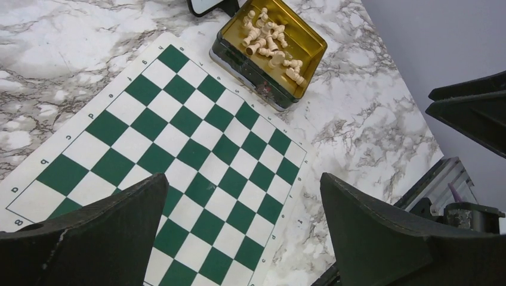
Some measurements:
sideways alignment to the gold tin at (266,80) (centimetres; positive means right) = +2.7
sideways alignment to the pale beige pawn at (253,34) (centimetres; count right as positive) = +0.7
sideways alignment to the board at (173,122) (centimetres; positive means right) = -11.1
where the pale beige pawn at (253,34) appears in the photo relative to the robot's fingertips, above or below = above
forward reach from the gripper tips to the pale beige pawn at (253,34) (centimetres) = 37.9
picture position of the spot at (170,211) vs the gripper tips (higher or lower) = lower
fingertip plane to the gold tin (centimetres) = 27.2
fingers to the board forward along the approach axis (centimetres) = 18.7
